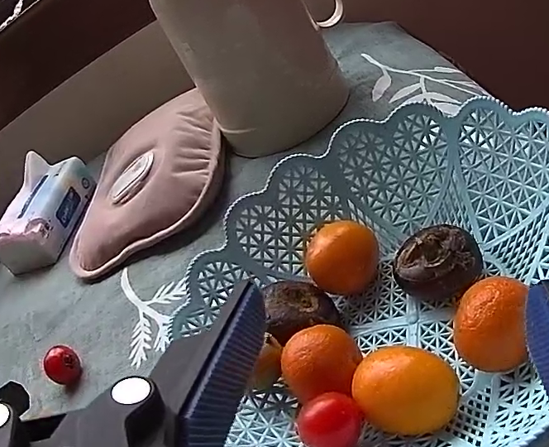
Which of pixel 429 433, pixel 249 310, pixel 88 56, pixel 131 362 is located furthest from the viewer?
pixel 88 56

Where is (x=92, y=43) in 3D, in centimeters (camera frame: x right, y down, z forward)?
(-25.5, -22.8, 62.5)

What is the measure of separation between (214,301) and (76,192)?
0.350 m

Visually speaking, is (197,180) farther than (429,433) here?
Yes

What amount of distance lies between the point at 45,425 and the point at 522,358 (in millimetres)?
169

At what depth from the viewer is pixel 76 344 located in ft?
1.245

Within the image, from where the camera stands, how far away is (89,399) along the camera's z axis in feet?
1.075

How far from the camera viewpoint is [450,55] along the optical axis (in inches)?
27.07

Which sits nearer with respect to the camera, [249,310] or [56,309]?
[249,310]

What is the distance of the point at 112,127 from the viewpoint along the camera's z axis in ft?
2.258

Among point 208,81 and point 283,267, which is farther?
point 208,81

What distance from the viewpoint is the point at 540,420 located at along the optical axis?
0.140m

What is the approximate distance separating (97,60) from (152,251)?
1.180 ft

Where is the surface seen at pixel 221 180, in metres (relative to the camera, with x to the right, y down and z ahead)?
(-0.045, -0.036, 0.428)

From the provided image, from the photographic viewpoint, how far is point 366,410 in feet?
0.630

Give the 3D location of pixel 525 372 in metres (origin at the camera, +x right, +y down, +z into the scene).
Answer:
(0.099, 0.064, 0.184)

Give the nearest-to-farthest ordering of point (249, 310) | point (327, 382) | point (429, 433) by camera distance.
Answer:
point (249, 310) < point (429, 433) < point (327, 382)

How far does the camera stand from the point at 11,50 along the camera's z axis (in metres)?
0.614

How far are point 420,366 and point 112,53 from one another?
1.956 feet

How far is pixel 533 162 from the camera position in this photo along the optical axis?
0.224 metres

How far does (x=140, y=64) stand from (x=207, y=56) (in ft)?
0.948

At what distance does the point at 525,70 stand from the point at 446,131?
573mm

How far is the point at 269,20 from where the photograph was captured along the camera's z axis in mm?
381
